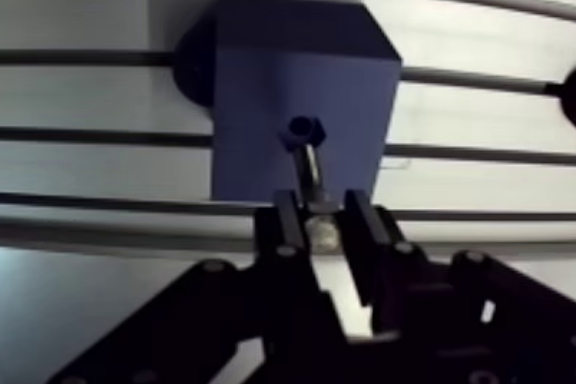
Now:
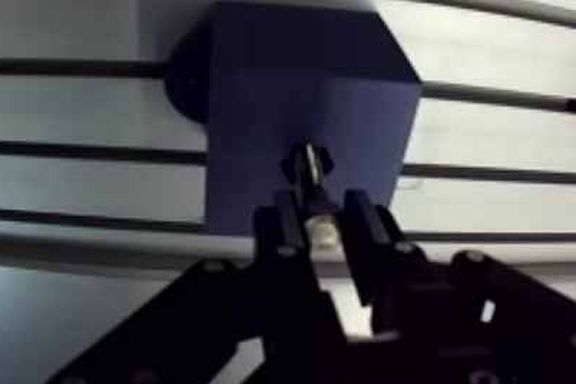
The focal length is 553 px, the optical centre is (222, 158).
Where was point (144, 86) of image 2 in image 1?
[153, 74]
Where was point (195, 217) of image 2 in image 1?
[202, 197]
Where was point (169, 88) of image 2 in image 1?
[177, 75]
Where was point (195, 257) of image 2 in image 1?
[200, 244]
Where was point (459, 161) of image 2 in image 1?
[444, 141]
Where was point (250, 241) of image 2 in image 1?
[251, 220]
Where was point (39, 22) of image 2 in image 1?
[57, 16]
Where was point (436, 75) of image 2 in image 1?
[420, 60]
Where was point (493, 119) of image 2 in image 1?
[474, 102]
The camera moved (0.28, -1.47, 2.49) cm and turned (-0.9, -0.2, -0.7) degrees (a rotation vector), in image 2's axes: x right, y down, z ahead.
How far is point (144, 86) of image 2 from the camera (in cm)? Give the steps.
In image 1: (153, 74)
Lens distortion: small
Corrected for the turn = (153, 74) rotated by (0.9, 0.2, 0.7) degrees = (156, 64)
Parallax in y = 64 - 86 = -22 px
Pixels from centre = 64 - 158 = -94 px
Depth = (focal length * move down - pixels from centre * move ahead) / parallax = (553 * (-1.47) - (-94) * 2.49) / (-22) = (-812.91 - (-234.06)) / (-22) = -578.85 / (-22) = 26.3 cm
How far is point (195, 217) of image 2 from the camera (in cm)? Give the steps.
In image 1: (202, 197)
Lens distortion: small
Corrected for the turn = (202, 197) rotated by (0.9, 0.2, 0.7) degrees = (204, 188)
Parallax in y = 188 - 217 = -29 px
Pixels from centre = 188 - 158 = 30 px
Depth = (focal length * move down - pixels from centre * move ahead) / parallax = (553 * (-1.47) - 30 * 2.49) / (-29) = (-812.91 - 74.7) / (-29) = -887.61 / (-29) = 30.6 cm
